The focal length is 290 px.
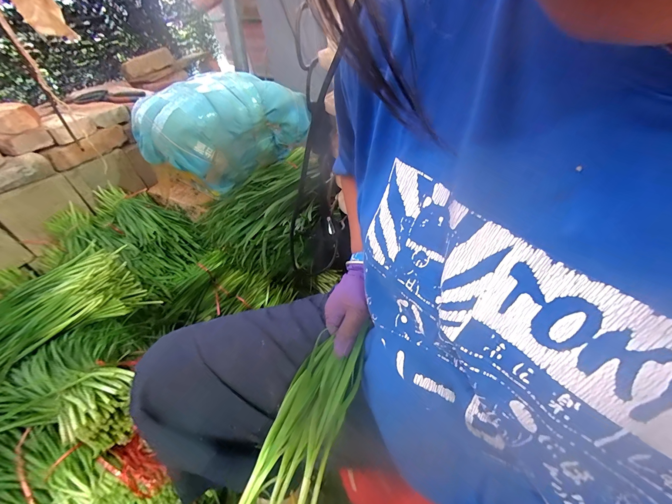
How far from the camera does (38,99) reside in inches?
44.08

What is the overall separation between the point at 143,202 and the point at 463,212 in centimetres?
112.8

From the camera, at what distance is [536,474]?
181 mm

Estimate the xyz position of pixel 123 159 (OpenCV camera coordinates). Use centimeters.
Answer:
(-77.1, -33.4, 106.3)

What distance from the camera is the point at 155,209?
1.013m

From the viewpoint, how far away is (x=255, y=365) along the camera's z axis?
36.0 centimetres

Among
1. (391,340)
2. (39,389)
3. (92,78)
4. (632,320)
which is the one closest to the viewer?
(632,320)

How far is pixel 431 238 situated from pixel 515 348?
81 mm

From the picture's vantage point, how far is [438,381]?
0.235 meters

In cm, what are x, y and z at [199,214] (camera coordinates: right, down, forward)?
(-45.1, -12.5, 97.1)

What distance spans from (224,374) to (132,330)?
415 mm

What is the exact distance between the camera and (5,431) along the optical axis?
1.555 ft

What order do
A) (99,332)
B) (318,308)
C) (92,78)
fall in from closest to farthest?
(318,308) < (99,332) < (92,78)

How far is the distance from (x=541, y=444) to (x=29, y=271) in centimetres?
133.8

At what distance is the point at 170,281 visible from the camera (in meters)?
0.808

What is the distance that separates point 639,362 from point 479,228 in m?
0.089

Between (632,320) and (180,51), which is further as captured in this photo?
(180,51)

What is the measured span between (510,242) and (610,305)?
2.00 inches

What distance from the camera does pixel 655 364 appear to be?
4.92 inches

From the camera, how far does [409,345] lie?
250 millimetres

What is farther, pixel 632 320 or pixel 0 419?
pixel 0 419

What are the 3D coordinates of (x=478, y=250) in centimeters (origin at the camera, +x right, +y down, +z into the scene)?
(8.3, -0.1, 17.0)

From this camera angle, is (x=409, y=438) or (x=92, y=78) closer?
(x=409, y=438)
